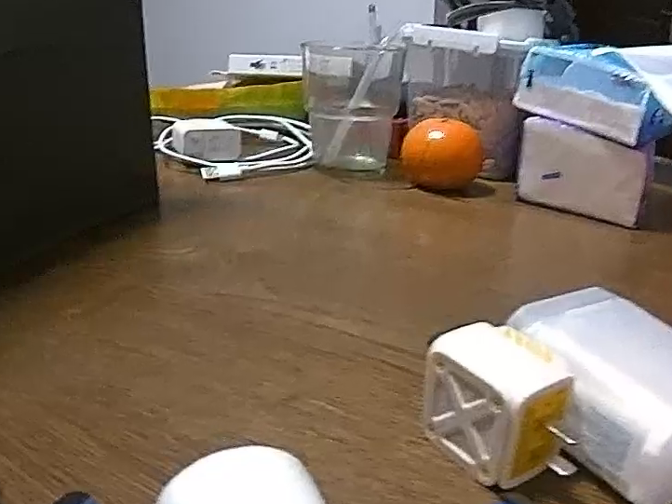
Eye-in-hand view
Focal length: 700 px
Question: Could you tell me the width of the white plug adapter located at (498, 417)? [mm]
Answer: 49

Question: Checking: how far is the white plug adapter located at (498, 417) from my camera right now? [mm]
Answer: 210

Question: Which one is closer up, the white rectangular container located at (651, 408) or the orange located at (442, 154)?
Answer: white rectangular container

